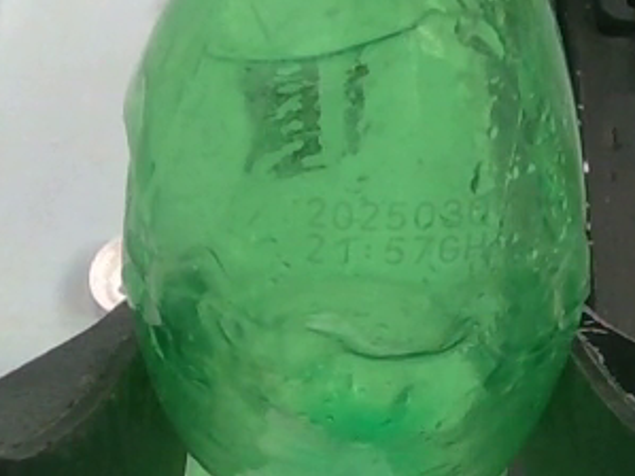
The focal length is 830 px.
Of the point at (18, 96) and the point at (311, 434), the lower depth value goes to the point at (311, 434).
The scene depth at the point at (149, 185) is 9.4 cm.
Comparing the point at (570, 11) with the point at (287, 402), the object at greater depth is the point at (570, 11).
The camera is separated from the point at (519, 438) by 11.0 cm.
